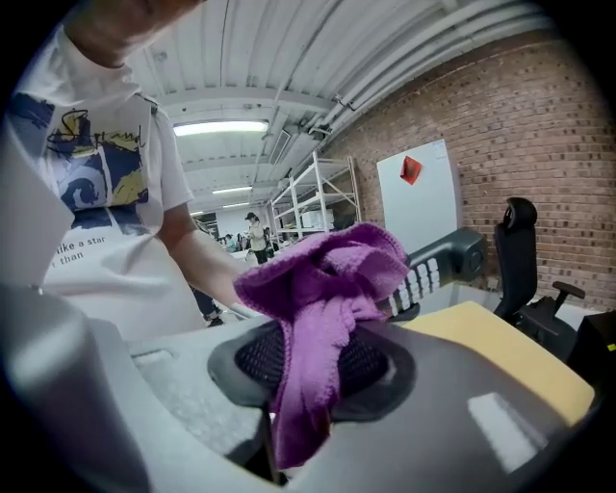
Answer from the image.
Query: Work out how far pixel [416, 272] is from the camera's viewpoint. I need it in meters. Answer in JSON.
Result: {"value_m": 0.11}
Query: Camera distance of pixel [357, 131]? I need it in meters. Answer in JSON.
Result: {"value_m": 1.65}
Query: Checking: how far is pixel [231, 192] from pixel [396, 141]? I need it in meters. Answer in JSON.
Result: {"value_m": 4.49}
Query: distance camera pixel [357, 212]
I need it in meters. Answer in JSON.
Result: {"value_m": 1.93}
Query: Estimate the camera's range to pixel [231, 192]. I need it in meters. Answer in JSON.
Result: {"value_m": 4.11}
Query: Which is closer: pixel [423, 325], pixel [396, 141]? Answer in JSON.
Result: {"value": "pixel [423, 325]"}
